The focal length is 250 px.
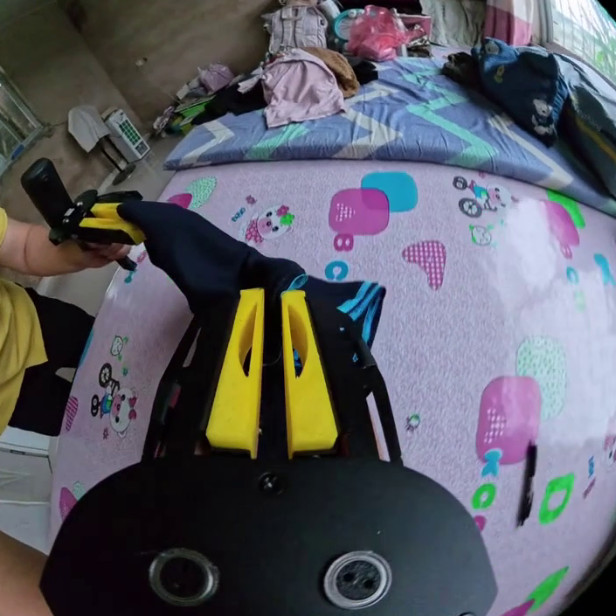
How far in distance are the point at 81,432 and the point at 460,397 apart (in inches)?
44.75

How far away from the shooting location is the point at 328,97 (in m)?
0.867

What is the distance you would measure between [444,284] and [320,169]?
589 millimetres

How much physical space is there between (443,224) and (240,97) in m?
1.279

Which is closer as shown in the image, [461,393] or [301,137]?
[461,393]

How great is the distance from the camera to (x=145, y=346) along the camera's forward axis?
647 millimetres

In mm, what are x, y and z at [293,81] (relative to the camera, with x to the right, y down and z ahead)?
(-24, -1108, 900)

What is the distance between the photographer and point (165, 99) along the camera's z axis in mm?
3041

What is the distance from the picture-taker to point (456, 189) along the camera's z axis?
695 millimetres

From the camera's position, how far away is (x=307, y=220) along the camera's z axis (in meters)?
0.739

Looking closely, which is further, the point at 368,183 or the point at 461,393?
the point at 368,183

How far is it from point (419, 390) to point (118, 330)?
3.035ft

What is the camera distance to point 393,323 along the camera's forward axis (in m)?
0.571

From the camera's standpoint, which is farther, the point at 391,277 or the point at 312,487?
the point at 391,277

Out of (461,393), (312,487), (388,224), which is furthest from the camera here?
(388,224)

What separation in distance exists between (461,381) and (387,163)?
29.12 inches

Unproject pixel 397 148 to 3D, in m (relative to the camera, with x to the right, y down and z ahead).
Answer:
(0.338, -0.549, 0.734)

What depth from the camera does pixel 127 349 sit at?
0.654 metres

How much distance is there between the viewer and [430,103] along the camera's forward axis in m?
0.819

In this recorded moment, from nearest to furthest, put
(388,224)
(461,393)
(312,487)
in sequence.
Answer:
(312,487) < (461,393) < (388,224)

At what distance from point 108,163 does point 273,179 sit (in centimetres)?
483.5

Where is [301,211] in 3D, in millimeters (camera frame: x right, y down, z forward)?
(-17, -309, 759)

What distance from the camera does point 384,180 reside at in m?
0.756
